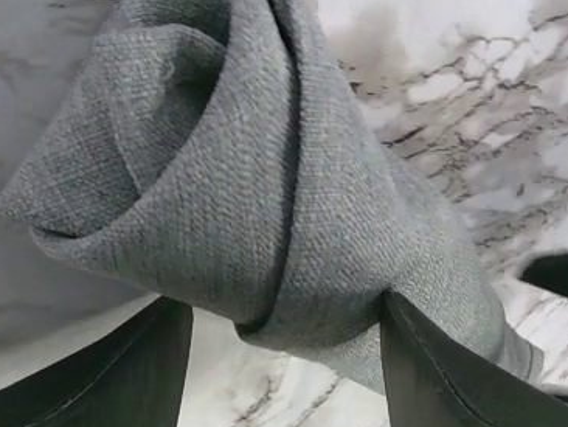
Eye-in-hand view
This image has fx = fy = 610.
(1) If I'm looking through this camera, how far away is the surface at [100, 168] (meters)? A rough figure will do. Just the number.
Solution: 0.10
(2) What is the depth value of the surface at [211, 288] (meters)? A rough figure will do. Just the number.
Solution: 0.11
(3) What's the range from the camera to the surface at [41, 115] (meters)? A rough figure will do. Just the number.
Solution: 0.12
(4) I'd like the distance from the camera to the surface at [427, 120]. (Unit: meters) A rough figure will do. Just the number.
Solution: 0.19
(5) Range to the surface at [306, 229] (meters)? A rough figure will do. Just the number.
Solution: 0.11
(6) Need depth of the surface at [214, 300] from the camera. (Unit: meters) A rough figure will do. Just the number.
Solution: 0.12
